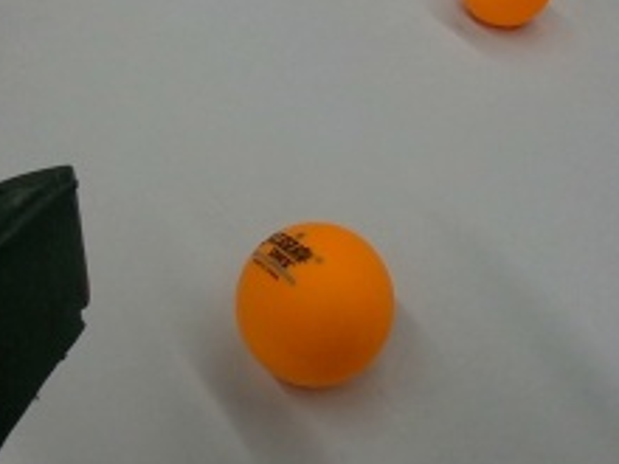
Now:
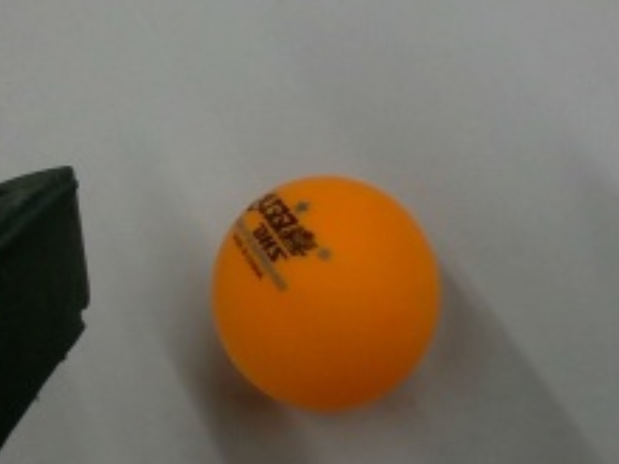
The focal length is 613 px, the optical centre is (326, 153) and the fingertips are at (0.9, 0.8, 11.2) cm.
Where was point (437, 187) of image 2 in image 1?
[384, 243]
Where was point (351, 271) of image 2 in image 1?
[337, 269]
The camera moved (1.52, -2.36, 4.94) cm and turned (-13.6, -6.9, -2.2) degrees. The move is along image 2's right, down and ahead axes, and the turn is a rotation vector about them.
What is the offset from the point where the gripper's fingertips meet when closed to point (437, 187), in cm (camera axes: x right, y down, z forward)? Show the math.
In image 1: (384, 243)
Lens distortion: small
With the camera's turn undone = (384, 243) rotated by (13.6, 6.9, 2.2) degrees = (459, 100)
Disparity in y = 100 - 187 = -87 px
Pixels from centre = 100 - 153 = -53 px
Depth = (focal length · move down - pixels from centre · move ahead) / disparity = (613 · (-2.36) - (-53) · 4.94) / (-87) = (-1446.68 - (-261.82)) / (-87) = -1184.86 / (-87) = 13.6 cm
Right of the camera = (x - centre x) · depth / focal length = (437 - 326) · 13.6 / 613 = 2.5 cm
Down from the camera = (y - centre y) · depth / focal length = (187 - 153) · 13.6 / 613 = 0.8 cm
Offset = (right, down, depth) - fingertips = (2.5, 0.8, 13.6) - (0.9, 0.8, 11.2) = (1.6, 0.0, 2.4) cm
Between the fingers? no
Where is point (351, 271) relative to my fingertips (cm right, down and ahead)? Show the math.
In image 1: (337, 269)
Lens distortion: small
With the camera's turn undone = (337, 269) rotated by (13.6, 6.9, 2.2) degrees = (409, 124)
Disparity in y = 124 - 271 = -147 px
Pixels from centre = 124 - 153 = -29 px
Depth = (focal length · move down - pixels from centre · move ahead) / disparity = (613 · (-2.36) - (-29) · 4.94) / (-147) = (-1446.68 - (-143.26)) / (-147) = -1303.42 / (-147) = 8.9 cm
Right of the camera = (x - centre x) · depth / focal length = (351 - 326) · 8.9 / 613 = 0.4 cm
Down from the camera = (y - centre y) · depth / focal length = (271 - 153) · 8.9 / 613 = 1.7 cm
Offset = (right, down, depth) - fingertips = (0.4, 1.7, 8.9) - (0.9, 0.8, 11.2) = (-0.5, 0.9, -2.3) cm
Between the fingers? yes
